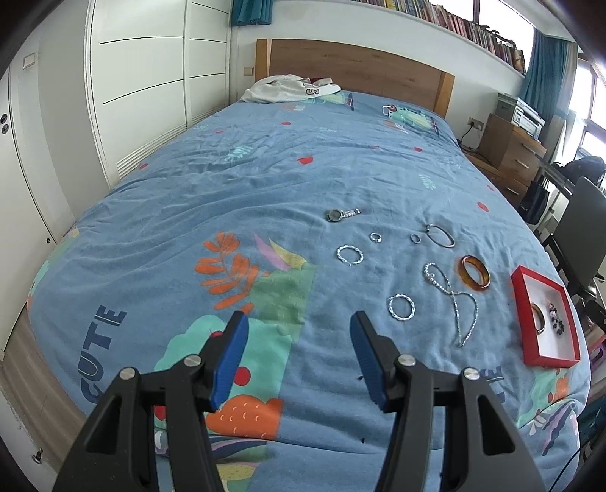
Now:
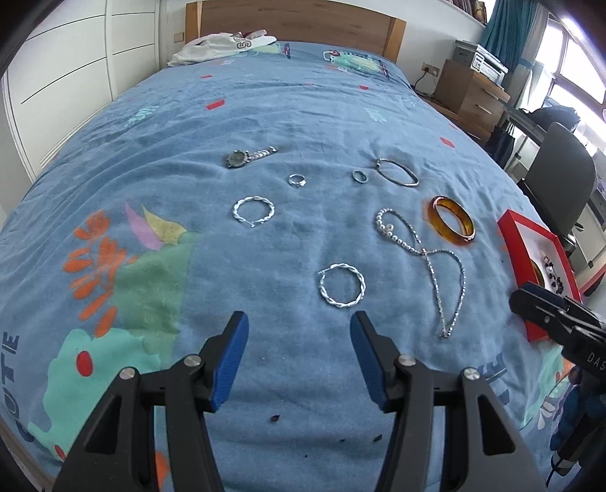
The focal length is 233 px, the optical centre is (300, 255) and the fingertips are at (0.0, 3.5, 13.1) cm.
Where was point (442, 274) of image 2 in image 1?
[462, 308]
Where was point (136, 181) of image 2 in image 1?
[258, 217]
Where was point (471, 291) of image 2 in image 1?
[481, 321]
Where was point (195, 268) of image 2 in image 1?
[316, 286]
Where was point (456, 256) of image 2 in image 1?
[473, 297]
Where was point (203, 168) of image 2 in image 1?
[312, 219]
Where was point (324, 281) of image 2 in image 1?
[391, 304]
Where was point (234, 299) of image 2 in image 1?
[340, 307]
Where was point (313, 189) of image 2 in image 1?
[385, 245]
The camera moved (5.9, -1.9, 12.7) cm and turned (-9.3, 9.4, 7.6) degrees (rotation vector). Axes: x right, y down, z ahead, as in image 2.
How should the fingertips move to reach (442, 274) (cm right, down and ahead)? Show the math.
Same point in image 1: (462, 308)
Lens distortion: too large to triangulate
Depth ≈ 20.3 cm
Right of the camera ≈ 14.4 cm
Down from the camera ≈ 2.0 cm
From the fingertips = (right, down, depth) − fingertips = (14.4, 2.0, 20.3) − (0.0, 3.5, 13.1) = (14.4, -1.5, 7.2) cm
Would closing now pinch that exact spot? no
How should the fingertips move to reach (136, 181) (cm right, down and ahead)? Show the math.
Same point in image 1: (258, 217)
Lens distortion: too large to triangulate
Depth ≈ 22.4 cm
Right of the camera ≈ -20.1 cm
Down from the camera ≈ -9.0 cm
From the fingertips = (right, down, depth) − fingertips = (-20.1, -9.0, 22.4) − (0.0, 3.5, 13.1) = (-20.1, -12.5, 9.3) cm
Would closing now pinch that exact spot? no
